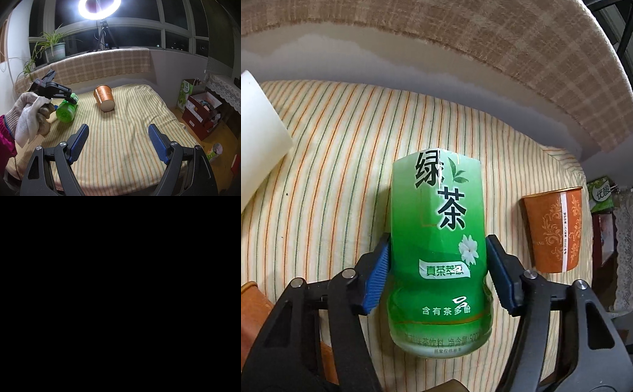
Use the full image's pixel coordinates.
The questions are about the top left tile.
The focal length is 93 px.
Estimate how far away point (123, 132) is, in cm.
23.0
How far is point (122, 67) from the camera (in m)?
0.435
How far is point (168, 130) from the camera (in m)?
0.214
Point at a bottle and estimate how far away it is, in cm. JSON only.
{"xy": [66, 111], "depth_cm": 25.1}
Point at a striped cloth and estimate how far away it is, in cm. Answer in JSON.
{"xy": [128, 135], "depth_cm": 21.8}
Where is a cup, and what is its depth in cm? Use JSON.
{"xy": [104, 98], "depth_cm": 28.9}
